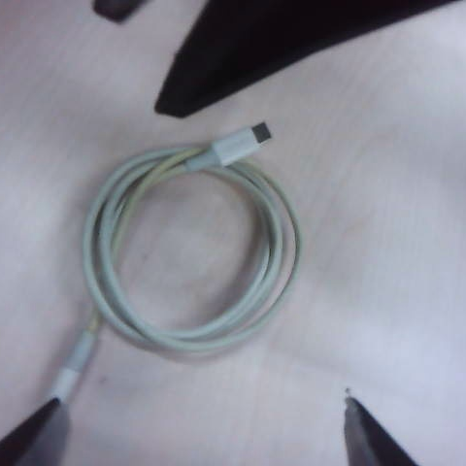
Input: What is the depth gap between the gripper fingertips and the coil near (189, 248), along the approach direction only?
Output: 8.2 centimetres
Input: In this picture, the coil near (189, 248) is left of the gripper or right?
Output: left
